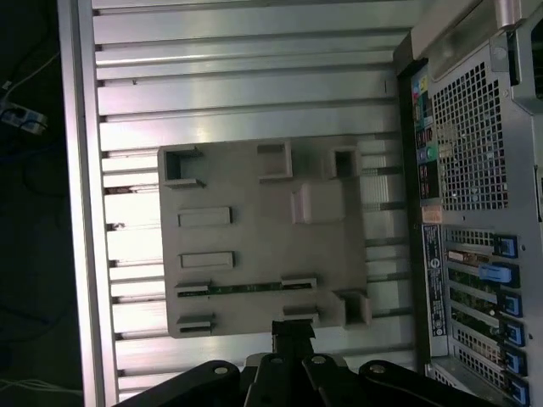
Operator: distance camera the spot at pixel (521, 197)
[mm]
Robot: around 219 mm
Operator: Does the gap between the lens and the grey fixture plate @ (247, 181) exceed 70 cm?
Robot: no
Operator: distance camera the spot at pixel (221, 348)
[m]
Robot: around 0.365 m
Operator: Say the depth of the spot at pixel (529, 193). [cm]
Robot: around 21.2 cm
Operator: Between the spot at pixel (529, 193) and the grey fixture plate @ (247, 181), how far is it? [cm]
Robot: around 24.1 cm
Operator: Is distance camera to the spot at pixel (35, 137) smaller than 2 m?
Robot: yes
